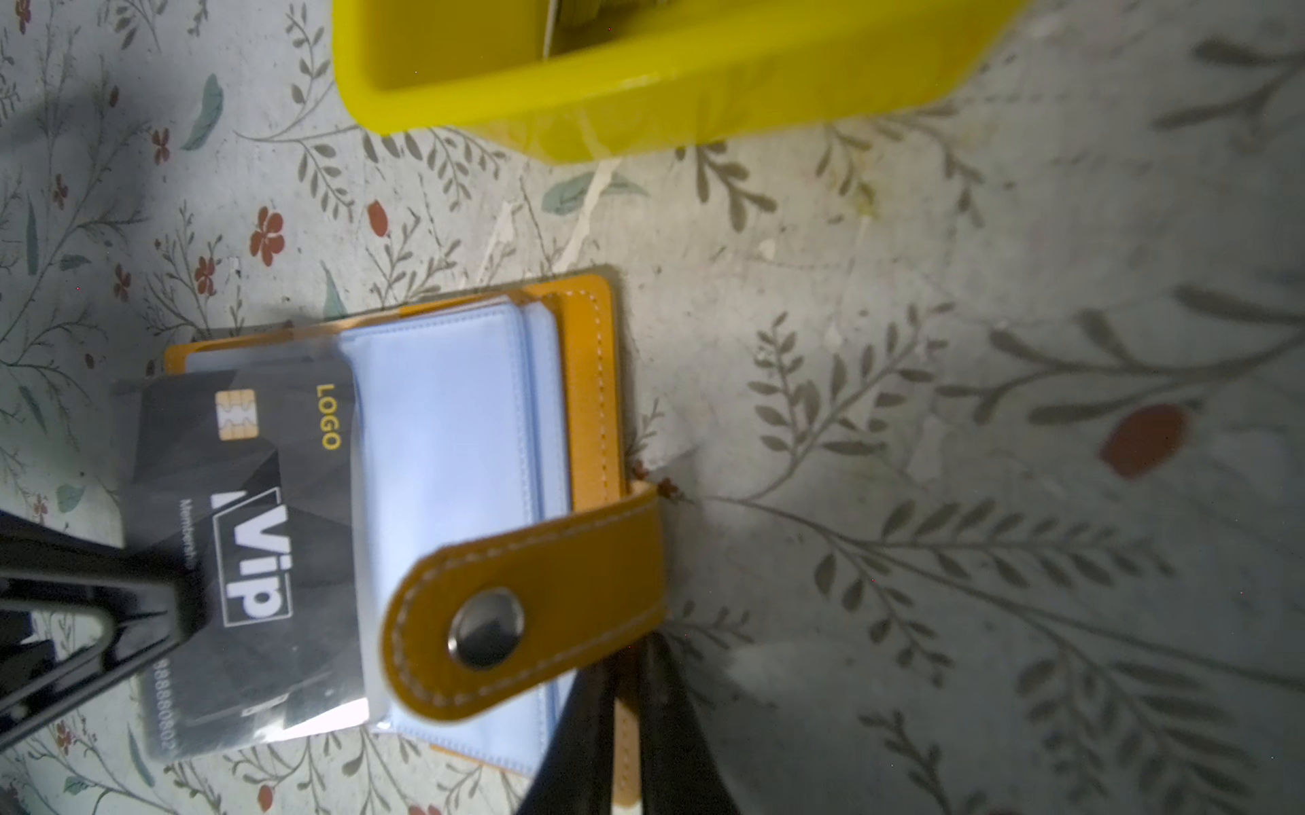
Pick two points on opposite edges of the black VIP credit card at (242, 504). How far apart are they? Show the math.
True size ≈ 8.7 cm
Opposite edges: (231, 371), (262, 741)
Size in the image = √((262 - 231)² + (741 - 371)²) = 371 px
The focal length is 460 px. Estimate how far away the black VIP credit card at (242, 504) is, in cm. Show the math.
Distance from the camera = focal length × true size / size in the image = 460 × 8.7 / 371 = 10.8 cm
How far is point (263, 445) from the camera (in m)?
0.11
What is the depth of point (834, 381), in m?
0.08
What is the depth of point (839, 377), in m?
0.08
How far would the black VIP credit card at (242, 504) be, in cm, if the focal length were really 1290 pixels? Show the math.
Distance from the camera = focal length × true size / size in the image = 1290 × 8.7 / 371 = 30.3 cm
